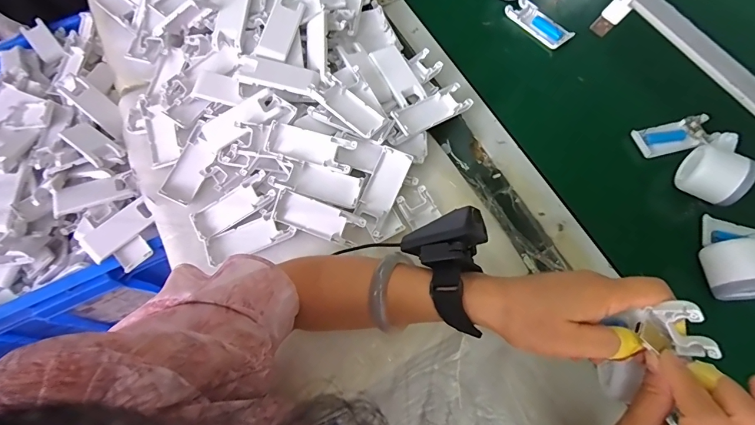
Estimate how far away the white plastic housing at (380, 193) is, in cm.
45.6
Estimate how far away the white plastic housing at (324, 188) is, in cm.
45.7
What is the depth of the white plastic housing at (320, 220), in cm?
44.7
